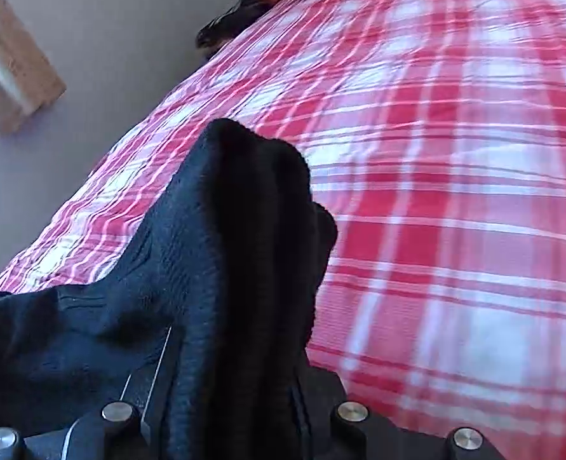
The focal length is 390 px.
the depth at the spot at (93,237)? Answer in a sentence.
I'd say 17.6 in.

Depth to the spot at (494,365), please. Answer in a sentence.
Its depth is about 7.1 in.

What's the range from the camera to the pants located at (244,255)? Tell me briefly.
Close to 4.0 in.

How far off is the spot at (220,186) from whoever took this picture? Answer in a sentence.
I'd say 4.3 in.

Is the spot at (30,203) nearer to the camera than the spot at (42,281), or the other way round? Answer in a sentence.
The spot at (42,281) is nearer the lens.

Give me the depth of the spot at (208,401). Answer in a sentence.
I'd estimate 3.2 in.

